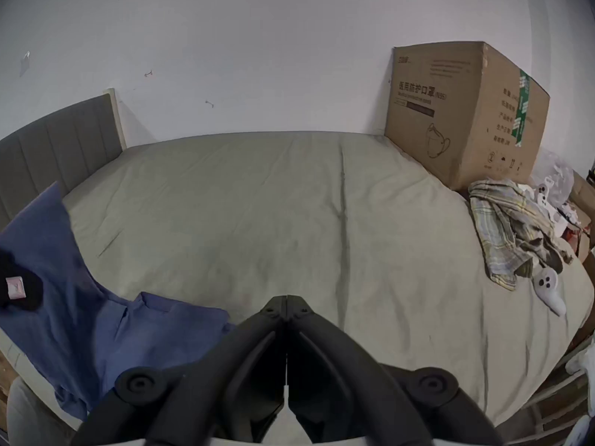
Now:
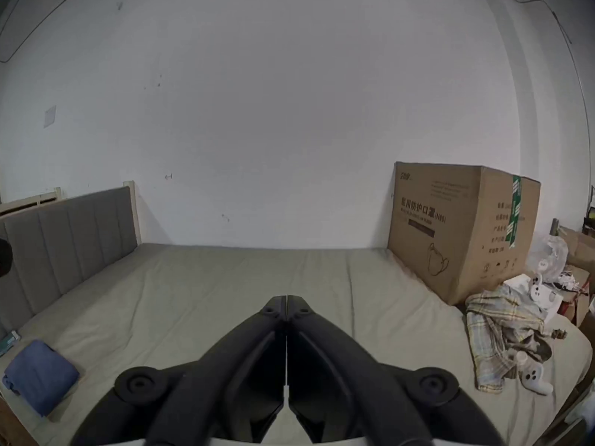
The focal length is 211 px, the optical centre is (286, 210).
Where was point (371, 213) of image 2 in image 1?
[366, 97]
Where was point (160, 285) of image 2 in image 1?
[141, 173]
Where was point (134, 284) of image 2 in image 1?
[115, 179]
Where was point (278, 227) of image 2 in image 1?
[266, 108]
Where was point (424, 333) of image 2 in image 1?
[424, 208]
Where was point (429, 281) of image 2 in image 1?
[429, 165]
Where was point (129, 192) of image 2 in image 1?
[109, 100]
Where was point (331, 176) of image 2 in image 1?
[321, 54]
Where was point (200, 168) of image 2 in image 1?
[180, 58]
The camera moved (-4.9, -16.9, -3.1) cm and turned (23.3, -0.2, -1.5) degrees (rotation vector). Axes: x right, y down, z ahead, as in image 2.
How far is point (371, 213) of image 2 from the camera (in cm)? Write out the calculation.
Same point in image 1: (366, 97)
Lens distortion: too large to triangulate
Estimated depth ≈ 110.9 cm
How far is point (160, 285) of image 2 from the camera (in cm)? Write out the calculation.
Same point in image 1: (141, 173)
Lens distortion: too large to triangulate
Estimated depth ≈ 68.6 cm
